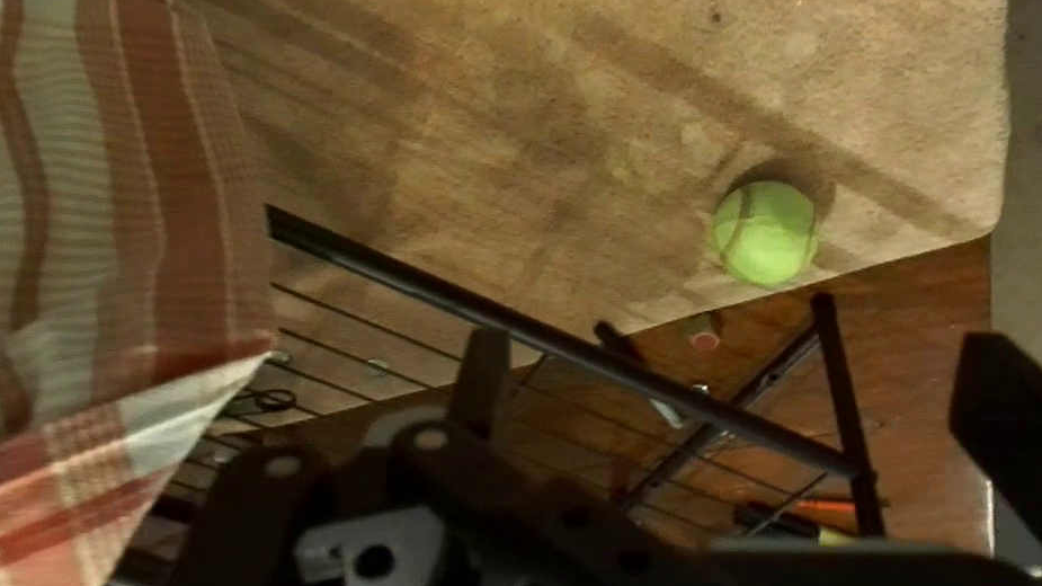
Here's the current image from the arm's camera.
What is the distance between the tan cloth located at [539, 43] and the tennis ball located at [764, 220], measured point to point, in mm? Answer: About 164 millimetres
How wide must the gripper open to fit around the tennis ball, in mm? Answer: About 60 millimetres
